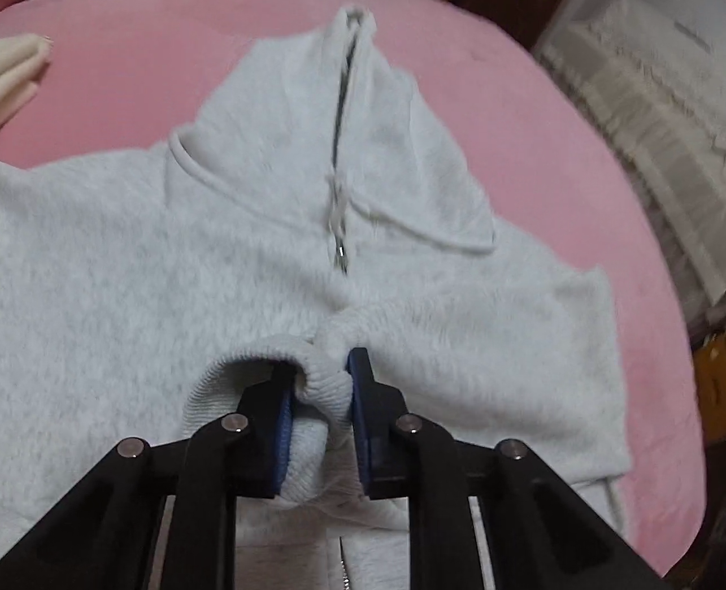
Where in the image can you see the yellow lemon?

No yellow lemon in view, so I can't say.

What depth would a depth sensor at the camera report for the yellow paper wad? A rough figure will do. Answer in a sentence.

I don't see any yellow paper wad in this image.

Is a ribbed sleeve cuff visible?

Yes.

I want to know how far the light grey zip hoodie located at (x=107, y=265) is from the camera. A rough figure will do. Tell me briefly.

Roughly 17 cm from the viewpoint.

